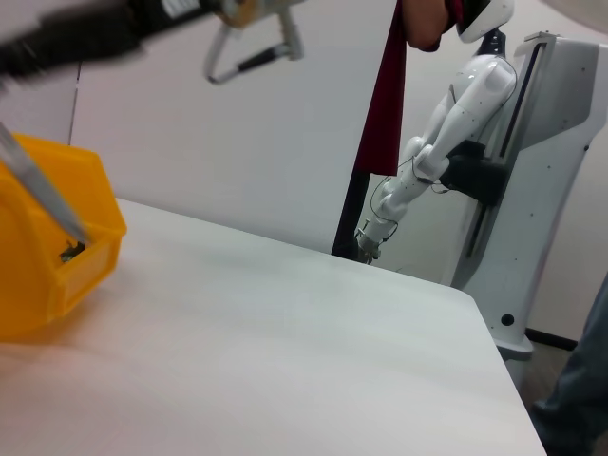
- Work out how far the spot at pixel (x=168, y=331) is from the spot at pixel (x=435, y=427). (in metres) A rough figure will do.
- 0.2 m
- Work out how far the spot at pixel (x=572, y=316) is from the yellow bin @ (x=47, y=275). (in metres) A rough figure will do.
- 2.9 m
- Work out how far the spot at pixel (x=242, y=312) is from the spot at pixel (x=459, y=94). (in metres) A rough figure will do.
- 1.5 m
